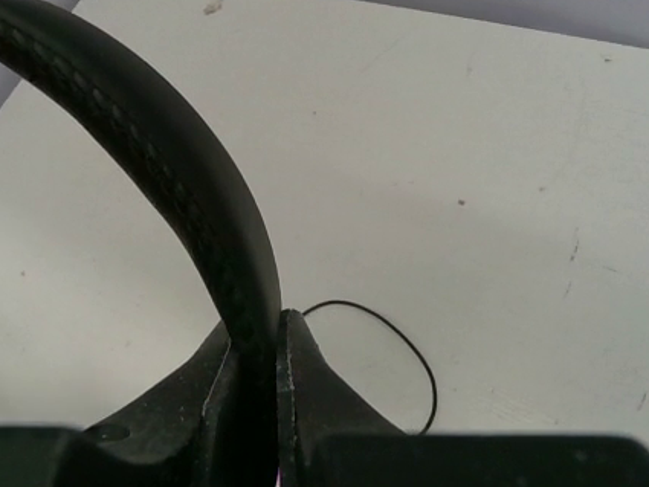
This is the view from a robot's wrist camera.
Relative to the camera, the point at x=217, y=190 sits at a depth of 0.106 m.
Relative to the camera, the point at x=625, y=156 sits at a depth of 0.560 m.
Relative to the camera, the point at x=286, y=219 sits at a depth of 0.643 m.
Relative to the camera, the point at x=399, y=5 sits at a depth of 0.735 m.
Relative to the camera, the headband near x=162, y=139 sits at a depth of 0.101 m.
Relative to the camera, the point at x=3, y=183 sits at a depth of 0.811 m.
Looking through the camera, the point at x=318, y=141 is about 0.675 m away.
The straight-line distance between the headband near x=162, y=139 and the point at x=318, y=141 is 0.583 m.
